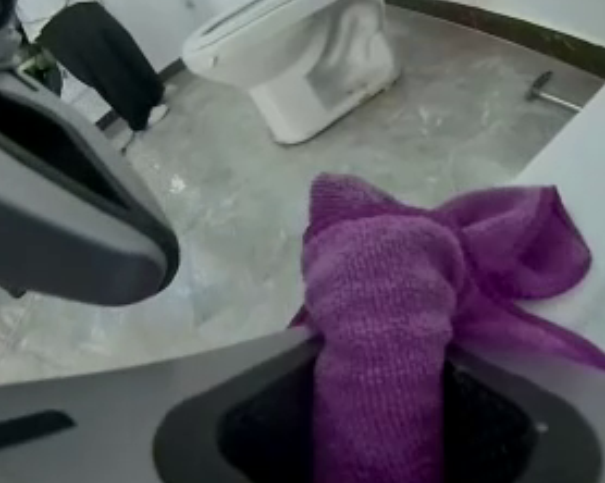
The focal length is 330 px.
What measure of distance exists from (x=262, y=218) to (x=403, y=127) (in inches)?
18.84

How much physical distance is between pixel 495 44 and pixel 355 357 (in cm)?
117.8

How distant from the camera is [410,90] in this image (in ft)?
3.02

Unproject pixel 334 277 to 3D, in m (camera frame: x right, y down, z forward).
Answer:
(0.008, 0.010, 0.089)

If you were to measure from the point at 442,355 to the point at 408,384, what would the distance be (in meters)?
0.01

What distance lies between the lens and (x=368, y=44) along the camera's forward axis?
93.2 cm

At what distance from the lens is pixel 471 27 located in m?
0.93

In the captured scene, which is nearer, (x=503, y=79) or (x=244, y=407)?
(x=244, y=407)

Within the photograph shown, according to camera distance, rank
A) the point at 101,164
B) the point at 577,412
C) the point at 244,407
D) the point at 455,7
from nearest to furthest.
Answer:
the point at 577,412
the point at 244,407
the point at 101,164
the point at 455,7

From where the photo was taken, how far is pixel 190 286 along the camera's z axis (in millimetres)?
963

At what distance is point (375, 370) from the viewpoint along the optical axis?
77 millimetres

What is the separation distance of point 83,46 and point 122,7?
0.99m

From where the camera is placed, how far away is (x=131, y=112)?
1.72 m

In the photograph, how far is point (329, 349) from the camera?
3.36 inches

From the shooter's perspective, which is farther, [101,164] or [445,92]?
[445,92]

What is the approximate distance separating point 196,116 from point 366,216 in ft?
5.72

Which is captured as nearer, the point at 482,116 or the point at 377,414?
the point at 377,414

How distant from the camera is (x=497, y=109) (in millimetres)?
704

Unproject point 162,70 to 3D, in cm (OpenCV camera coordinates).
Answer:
(-115.6, -126.5, 233.6)

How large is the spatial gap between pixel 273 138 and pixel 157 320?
69.3cm

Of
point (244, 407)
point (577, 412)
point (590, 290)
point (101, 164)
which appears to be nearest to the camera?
point (577, 412)

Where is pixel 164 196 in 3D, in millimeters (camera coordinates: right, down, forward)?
(-560, -163, 1322)

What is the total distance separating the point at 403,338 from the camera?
0.256 feet
